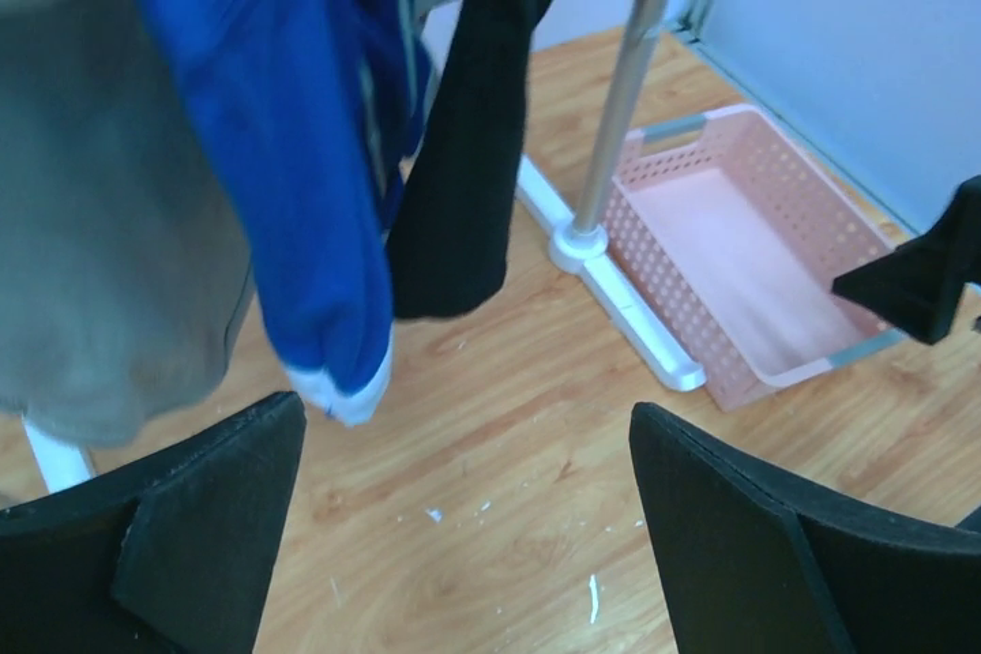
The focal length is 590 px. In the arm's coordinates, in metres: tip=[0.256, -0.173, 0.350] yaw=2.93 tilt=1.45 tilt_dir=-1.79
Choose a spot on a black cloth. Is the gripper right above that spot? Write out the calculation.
Black cloth: pixel (450, 230)
Spot straight below the gripper: (440, 609)
Gap right in the image ≈ -0.004 m
Gap up in the image ≈ 0.095 m
Image right, in the arm's axes = (cos(yaw), sin(yaw)) = (cos(2.93), sin(2.93)) = (-0.978, 0.210)
Image up, in the arm's axes = (-sin(yaw), cos(yaw)) = (-0.210, -0.978)
Move = gap right * image right + gap up * image up = -0.004 * (-0.978, 0.210) + 0.095 * (-0.210, -0.978) = (-0.016, -0.094) m
Goal = tip + move = (0.256, -0.173) + (-0.016, -0.094) = (0.240, -0.267) m
Length of the move = sqrt((-0.016)^2 + (-0.094)^2) = 0.095 m
Lined up (within 0.02 m)? 0.095 >= 0.02, so no
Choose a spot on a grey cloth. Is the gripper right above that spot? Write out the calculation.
Grey cloth: pixel (64, 292)
Spot straight below the gripper: (440, 609)
Gap right in the image ≈ -0.119 m
Gap up in the image ≈ 0.038 m
Image right, in the arm's axes = (cos(yaw), sin(yaw)) = (cos(2.93), sin(2.93)) = (-0.978, 0.210)
Image up, in the arm's axes = (-sin(yaw), cos(yaw)) = (-0.210, -0.978)
Move = gap right * image right + gap up * image up = -0.119 * (-0.978, 0.210) + 0.038 * (-0.210, -0.978) = (0.108, -0.062) m
Goal = tip + move = (0.256, -0.173) + (0.108, -0.062) = (0.364, -0.235) m
Length of the move = sqrt(0.108^2 + (-0.062)^2) = 0.125 m
Lined up (within 0.02 m)? 0.125 >= 0.02, so no
